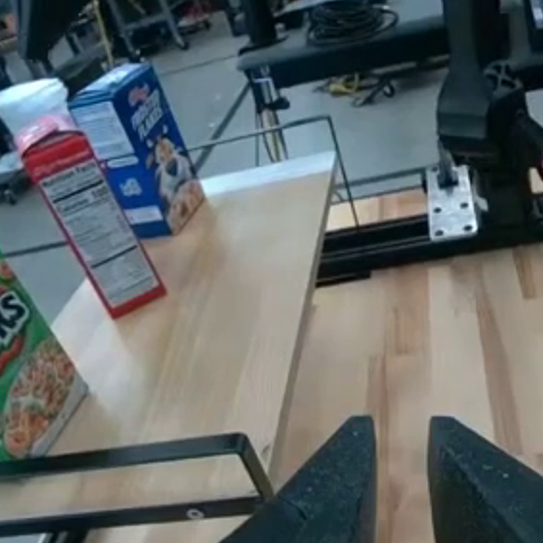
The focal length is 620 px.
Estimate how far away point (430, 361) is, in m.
0.539
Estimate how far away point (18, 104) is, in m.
3.306
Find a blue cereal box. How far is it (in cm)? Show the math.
Location: (119, 108)
Edges: (104, 75), (180, 226)
Size in the image = sqrt((180 - 104)^2 + (226 - 75)^2) = 169 px
Actual size ≈ 12.7 cm
Distance = focal length * actual size / size in the image = 620 * 12.7 / 169 = 46.6 cm
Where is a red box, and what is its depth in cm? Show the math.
Location: (56, 152)
Edges: (36, 121), (139, 305)
Size in the image = sqrt((139 - 36)^2 + (305 - 121)^2) = 211 px
Actual size ≈ 13.3 cm
Distance = focal length * actual size / size in the image = 620 * 13.3 / 211 = 39.1 cm
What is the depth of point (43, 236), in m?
3.283
